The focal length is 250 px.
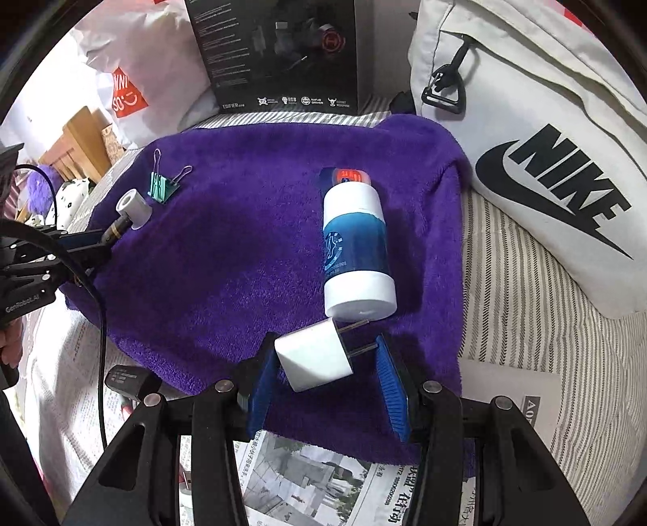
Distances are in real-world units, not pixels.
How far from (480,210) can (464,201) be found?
1.5cm

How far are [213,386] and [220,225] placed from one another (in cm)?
14.0

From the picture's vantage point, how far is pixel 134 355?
101 mm

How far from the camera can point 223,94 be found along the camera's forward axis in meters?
0.260

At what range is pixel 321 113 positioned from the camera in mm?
261

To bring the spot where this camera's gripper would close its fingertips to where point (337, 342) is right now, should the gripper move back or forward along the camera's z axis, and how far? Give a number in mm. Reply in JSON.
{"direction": "back", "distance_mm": 27}

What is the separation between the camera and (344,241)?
0.121 m

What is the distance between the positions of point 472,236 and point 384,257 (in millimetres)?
93

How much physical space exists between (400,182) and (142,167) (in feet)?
0.932

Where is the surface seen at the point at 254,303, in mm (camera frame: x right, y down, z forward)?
(-46, 17, 147)

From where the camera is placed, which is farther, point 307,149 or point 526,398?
point 307,149

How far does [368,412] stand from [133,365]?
0.555 feet

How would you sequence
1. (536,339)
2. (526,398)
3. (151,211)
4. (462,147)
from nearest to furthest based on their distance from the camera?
(526,398) → (536,339) → (462,147) → (151,211)

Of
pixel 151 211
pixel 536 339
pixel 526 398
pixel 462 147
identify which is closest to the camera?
pixel 526 398

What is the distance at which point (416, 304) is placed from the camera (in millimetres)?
136

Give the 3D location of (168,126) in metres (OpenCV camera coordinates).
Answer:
(-0.241, -0.224, 0.266)

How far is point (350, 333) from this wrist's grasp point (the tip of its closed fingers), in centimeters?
1.2

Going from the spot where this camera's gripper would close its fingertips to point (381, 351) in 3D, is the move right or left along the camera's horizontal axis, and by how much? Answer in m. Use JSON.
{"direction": "right", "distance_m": 0.022}

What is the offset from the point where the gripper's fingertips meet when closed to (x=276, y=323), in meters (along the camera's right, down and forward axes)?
(-0.031, -0.009, 0.010)

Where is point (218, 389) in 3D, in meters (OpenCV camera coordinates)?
(-0.036, 0.037, 0.070)

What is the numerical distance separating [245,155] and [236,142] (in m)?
0.017

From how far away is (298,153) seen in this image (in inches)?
7.73

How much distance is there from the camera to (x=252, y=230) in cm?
17.3

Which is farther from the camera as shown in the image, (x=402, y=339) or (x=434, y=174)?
(x=434, y=174)

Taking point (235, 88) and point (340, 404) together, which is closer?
point (340, 404)

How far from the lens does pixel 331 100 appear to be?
9.51 inches

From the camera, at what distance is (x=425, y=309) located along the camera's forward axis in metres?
0.124
